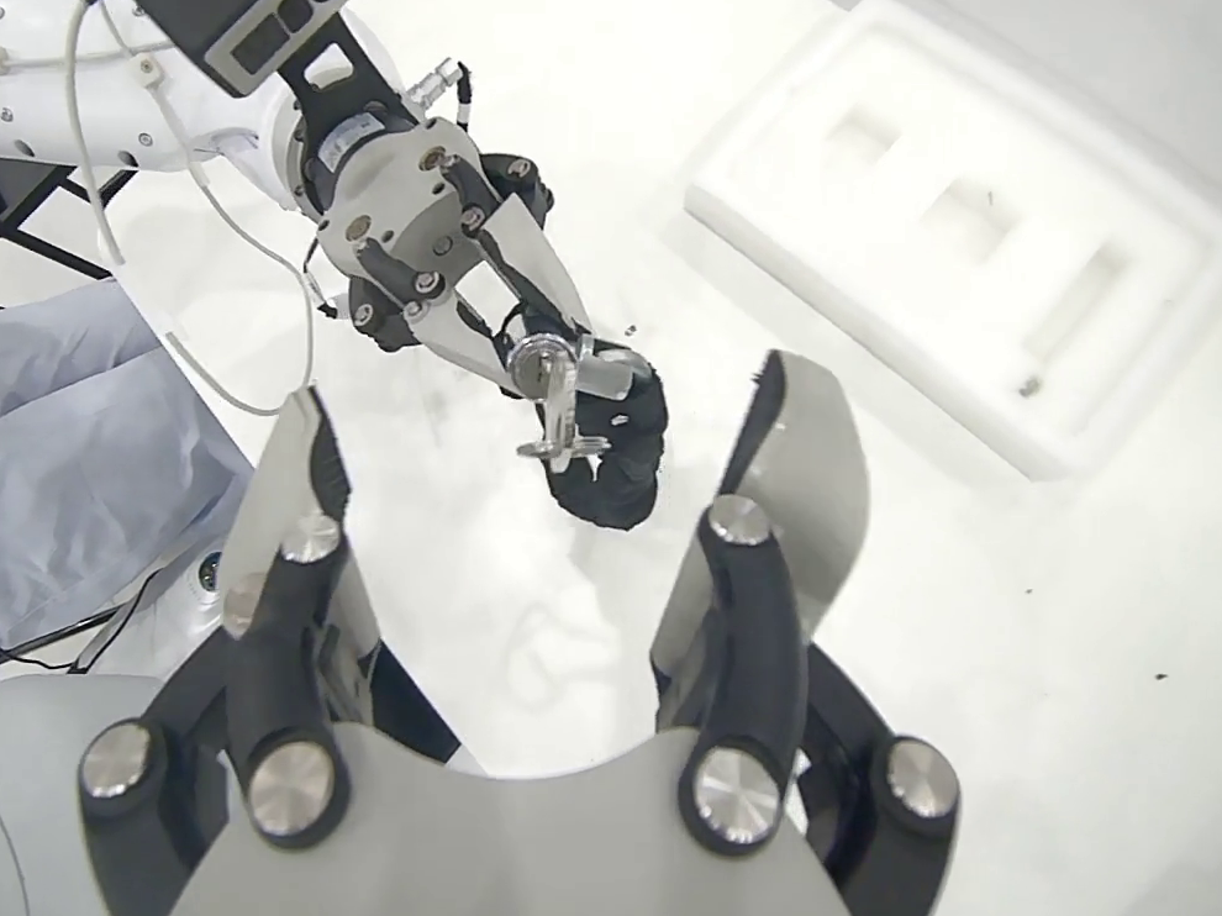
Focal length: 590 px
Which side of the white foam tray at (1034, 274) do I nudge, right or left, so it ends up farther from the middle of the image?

left

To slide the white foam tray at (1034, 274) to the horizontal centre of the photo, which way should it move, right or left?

left

